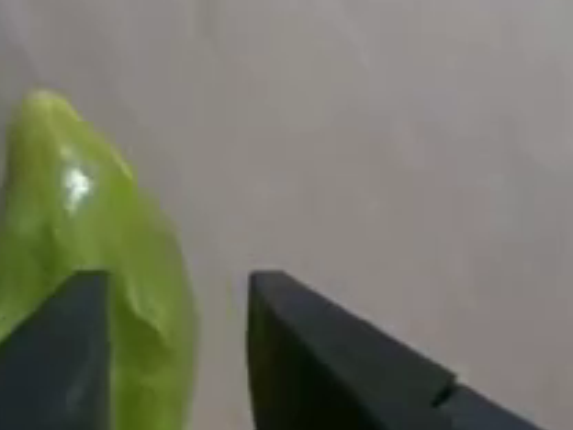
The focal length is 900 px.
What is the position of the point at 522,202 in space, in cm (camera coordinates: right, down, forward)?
(5.6, -0.4, 23.4)

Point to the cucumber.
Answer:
(150, 304)

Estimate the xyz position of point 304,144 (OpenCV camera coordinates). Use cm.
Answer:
(0.3, -1.5, 19.8)

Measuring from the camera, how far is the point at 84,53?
6.57 inches

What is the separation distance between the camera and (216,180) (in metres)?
0.189

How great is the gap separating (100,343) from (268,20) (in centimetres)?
11.5

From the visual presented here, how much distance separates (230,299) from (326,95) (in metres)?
0.049

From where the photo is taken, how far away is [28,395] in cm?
7.1

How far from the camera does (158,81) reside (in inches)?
6.95

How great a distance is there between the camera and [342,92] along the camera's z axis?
19.9 centimetres

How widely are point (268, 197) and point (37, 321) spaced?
0.371 ft

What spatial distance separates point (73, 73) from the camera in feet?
0.547

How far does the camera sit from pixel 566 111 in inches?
9.18

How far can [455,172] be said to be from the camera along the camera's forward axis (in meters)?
0.221

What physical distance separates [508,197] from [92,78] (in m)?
0.111
